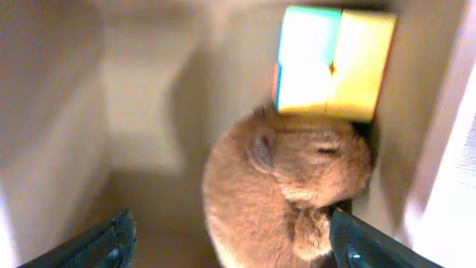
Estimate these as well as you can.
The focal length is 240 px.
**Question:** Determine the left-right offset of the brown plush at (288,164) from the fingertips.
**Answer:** Right 25 millimetres

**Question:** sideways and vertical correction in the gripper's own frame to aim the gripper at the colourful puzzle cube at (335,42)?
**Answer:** Right 48 millimetres, up 63 millimetres

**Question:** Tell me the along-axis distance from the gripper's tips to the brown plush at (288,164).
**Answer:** 26 millimetres

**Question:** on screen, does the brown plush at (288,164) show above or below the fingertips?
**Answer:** Above

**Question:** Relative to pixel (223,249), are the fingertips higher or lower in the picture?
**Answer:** Higher

